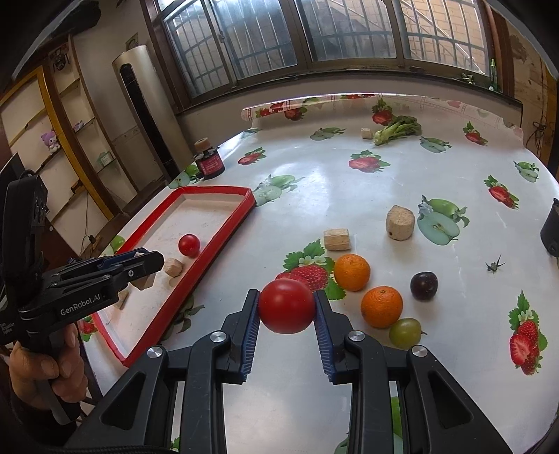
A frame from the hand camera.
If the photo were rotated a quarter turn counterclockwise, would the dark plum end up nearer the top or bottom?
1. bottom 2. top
2
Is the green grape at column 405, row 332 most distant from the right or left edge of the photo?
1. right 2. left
2
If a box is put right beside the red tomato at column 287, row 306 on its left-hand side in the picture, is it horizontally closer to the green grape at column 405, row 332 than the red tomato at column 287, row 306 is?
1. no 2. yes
1
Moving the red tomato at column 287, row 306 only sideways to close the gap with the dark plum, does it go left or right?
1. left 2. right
2
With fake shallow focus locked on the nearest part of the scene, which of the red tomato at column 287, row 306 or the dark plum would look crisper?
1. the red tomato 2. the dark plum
1
